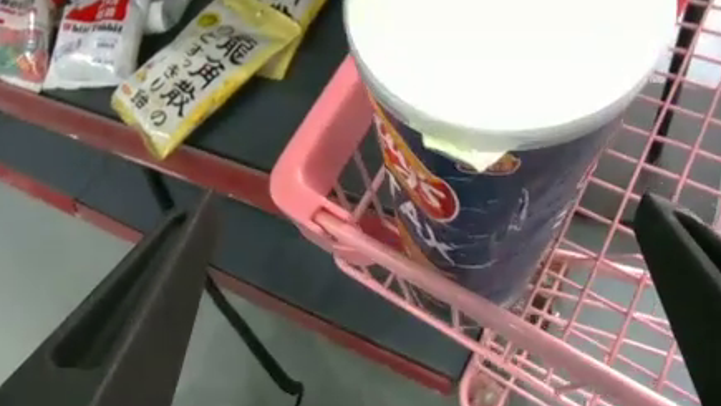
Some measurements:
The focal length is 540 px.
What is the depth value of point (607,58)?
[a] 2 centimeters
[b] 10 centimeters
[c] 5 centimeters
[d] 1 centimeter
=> b
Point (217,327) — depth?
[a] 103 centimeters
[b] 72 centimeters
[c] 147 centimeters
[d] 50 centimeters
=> a
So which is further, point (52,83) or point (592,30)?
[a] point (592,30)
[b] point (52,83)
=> b
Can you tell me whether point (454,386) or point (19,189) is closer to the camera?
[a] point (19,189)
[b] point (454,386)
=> b
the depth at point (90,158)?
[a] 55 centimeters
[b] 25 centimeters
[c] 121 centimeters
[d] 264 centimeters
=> c
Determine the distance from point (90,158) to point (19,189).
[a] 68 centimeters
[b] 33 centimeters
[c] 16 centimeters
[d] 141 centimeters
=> b
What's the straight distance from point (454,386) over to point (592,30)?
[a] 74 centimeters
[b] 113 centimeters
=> a
